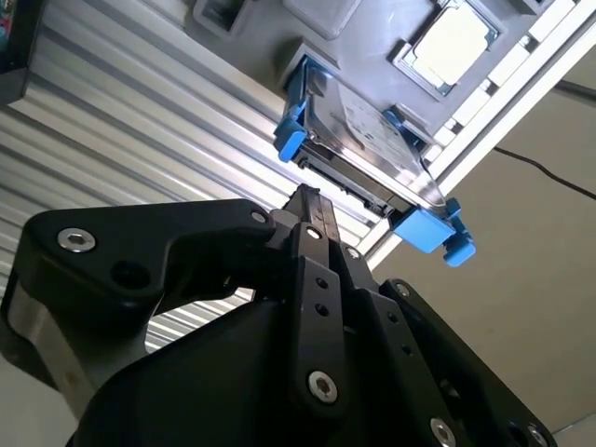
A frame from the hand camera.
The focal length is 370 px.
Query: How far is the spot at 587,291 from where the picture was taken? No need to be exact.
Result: 156 cm
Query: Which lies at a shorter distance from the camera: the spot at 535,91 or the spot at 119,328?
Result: the spot at 119,328
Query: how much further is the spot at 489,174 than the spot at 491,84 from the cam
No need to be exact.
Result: 94 cm
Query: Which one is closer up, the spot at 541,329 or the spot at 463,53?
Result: the spot at 463,53
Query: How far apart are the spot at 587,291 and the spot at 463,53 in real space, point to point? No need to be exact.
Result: 176 cm
